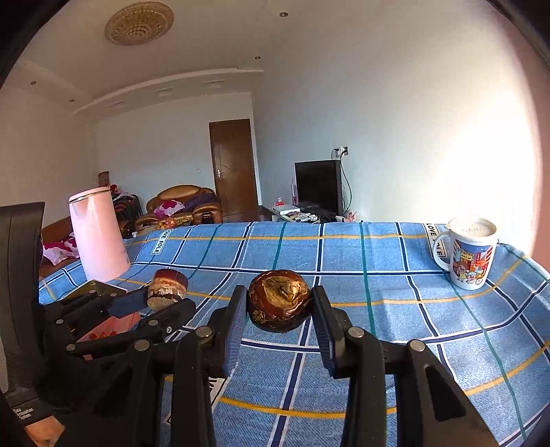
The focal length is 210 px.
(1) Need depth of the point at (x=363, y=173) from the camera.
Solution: That's 144.9 centimeters.
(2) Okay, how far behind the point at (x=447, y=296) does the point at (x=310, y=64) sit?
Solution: Something like 140.1 centimeters.
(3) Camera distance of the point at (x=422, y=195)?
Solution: Close to 99.7 centimeters.
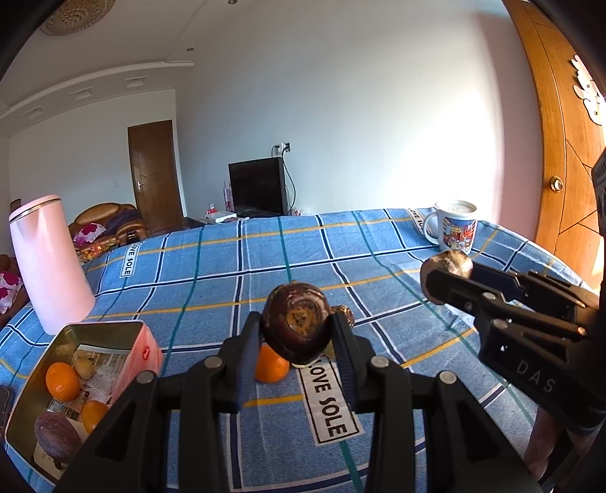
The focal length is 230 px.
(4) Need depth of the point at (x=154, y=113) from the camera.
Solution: That's 300.5 centimeters.
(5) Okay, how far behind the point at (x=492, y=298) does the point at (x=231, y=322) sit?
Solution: Something like 18.3 centimeters.
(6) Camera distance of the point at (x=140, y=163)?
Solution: Close to 319.5 centimeters.
